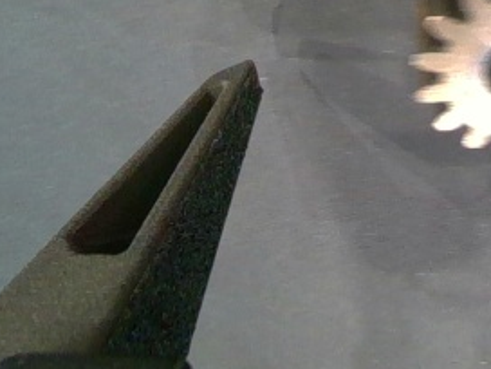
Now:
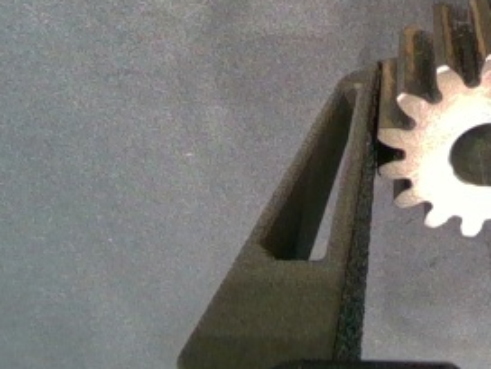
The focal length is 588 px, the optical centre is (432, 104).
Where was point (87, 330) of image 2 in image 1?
hidden
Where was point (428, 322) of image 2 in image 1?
[450, 271]
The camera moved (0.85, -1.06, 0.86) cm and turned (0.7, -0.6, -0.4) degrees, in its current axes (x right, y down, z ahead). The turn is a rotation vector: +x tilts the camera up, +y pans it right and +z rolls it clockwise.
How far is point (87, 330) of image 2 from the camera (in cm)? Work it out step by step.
Same point in image 1: hidden, so can't triangulate
Estimated depth ≈ 16.9 cm
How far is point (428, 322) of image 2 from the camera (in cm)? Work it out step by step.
Same point in image 1: (450, 271)
Lens distortion: small
Without the rotation = (450, 271) rotated by (-0.7, 0.6, 0.4) degrees = (455, 279)
Disparity in y = 279 - 322 = -43 px
Pixels from centre = 279 - 104 = 175 px
Depth = (focal length × move down - pixels from centre × move ahead) / disparity = (588 × (-1.06) - 175 × 0.86) / (-43) = (-623.28 - 150.5) / (-43) = -773.78 / (-43) = 18.0 cm
